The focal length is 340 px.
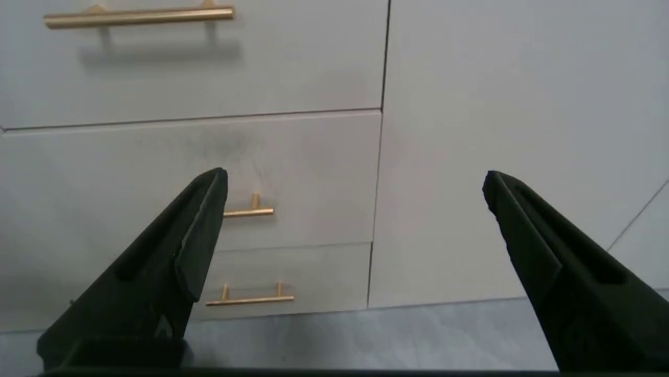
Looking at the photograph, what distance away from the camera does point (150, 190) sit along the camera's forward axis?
40.8 centimetres

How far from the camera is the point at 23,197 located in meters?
0.408

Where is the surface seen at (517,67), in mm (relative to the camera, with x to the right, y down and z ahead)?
(180, -119, 327)

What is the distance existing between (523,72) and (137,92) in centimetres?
37.4

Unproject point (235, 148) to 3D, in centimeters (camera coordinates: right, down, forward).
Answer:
(-10.6, -4.6, 37.3)

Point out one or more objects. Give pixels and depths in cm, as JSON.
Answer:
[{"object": "drawers", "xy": [188, 167], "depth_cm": 38.7}]

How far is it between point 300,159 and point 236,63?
0.126 m

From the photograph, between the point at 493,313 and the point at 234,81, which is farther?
the point at 493,313

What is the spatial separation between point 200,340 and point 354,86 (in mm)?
662

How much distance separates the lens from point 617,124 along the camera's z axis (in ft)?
1.257

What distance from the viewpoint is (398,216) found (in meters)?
0.475

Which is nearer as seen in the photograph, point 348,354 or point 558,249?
point 558,249

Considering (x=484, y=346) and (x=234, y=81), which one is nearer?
(x=234, y=81)

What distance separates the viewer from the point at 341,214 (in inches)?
18.15

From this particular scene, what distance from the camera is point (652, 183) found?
1.557 ft

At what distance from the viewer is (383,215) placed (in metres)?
0.470

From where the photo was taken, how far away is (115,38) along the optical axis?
0.936 ft

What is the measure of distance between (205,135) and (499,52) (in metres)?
0.302
